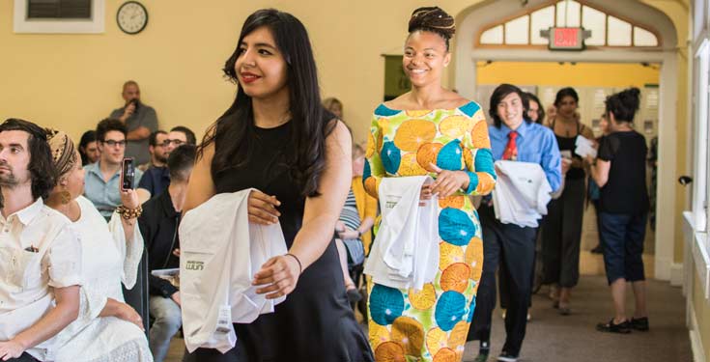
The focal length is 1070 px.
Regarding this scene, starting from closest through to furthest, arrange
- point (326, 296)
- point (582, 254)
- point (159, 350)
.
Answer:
point (326, 296) → point (159, 350) → point (582, 254)

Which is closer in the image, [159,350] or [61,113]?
[159,350]

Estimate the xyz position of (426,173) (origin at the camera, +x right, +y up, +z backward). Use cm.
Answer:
(27, 3, -410)

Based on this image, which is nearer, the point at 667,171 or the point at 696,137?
the point at 696,137

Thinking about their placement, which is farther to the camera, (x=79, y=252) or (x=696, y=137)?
(x=696, y=137)

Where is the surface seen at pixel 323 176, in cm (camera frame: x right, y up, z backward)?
(-7, 1, -244)

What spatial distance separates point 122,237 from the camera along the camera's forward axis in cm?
380

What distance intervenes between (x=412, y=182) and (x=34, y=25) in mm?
7769

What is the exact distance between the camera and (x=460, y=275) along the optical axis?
411cm

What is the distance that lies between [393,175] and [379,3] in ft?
20.8

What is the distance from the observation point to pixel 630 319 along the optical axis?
7.53 meters

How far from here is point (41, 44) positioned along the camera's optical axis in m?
10.8

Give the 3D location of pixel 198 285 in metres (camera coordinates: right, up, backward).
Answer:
(-0.35, -0.23, -2.40)

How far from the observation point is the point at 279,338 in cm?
243

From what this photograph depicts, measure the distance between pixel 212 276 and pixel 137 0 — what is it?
8.53 metres

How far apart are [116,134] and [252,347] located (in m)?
4.03

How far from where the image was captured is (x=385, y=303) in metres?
4.09

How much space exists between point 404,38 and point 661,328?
4.04 meters

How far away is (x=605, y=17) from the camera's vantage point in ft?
34.4

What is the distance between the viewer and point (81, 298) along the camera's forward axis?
3.19 meters

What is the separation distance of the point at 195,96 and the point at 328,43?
142 cm

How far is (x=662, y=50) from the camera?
412 inches

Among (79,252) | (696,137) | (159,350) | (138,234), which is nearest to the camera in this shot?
(79,252)
